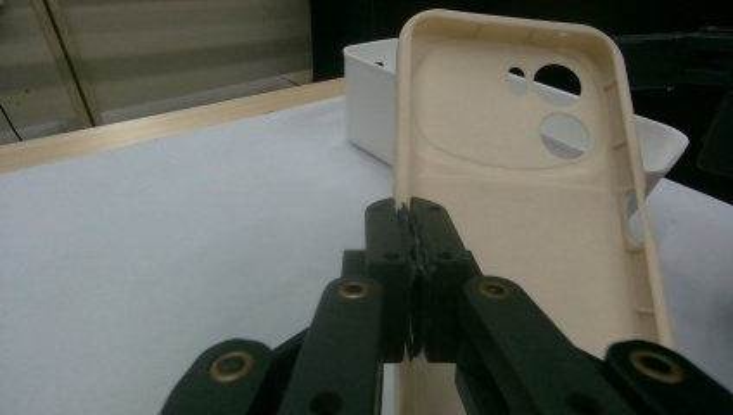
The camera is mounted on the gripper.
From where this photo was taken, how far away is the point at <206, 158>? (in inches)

13.9 inches.

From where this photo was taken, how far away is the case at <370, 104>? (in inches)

13.7 inches.

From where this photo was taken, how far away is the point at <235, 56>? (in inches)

59.8 inches.

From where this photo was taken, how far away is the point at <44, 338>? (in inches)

7.9 inches.

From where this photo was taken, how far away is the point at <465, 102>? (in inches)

5.0 inches.

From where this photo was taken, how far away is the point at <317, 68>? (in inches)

54.8 inches.

